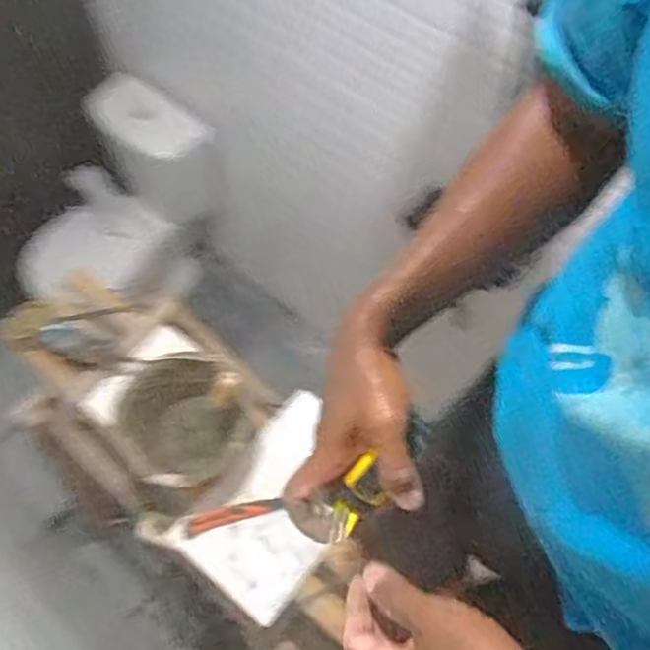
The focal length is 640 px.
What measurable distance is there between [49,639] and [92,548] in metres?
0.269

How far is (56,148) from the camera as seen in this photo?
1704 millimetres

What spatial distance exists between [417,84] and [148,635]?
1.730 m

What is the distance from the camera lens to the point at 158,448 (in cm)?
117.3

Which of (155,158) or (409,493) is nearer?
(409,493)

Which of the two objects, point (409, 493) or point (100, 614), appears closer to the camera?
point (409, 493)

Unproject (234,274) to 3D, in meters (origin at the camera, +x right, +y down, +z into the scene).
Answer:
(-0.303, -0.171, 2.170)

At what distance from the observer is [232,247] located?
2.170m

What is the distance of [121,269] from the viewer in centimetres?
200.7

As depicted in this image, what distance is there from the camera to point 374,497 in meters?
0.426

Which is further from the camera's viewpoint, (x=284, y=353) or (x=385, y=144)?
(x=284, y=353)

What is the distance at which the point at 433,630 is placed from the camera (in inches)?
14.11

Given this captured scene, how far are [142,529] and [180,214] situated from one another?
1101 millimetres

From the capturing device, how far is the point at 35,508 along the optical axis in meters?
2.009

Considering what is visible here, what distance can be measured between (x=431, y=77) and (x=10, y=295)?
1.511 meters

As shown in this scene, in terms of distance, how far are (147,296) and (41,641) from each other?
3.416 feet

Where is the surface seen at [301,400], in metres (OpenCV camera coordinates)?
(-0.046, 0.148, 1.270)

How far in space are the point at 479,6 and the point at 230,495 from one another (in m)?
0.946

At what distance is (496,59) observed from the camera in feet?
3.708

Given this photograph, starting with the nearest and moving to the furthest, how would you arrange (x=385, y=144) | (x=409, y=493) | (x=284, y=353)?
(x=409, y=493) → (x=385, y=144) → (x=284, y=353)

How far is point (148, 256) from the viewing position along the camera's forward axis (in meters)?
2.039

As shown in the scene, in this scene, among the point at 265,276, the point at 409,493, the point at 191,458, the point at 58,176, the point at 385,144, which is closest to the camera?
the point at 409,493

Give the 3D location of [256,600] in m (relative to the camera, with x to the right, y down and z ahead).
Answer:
(-0.119, 0.478, 1.119)
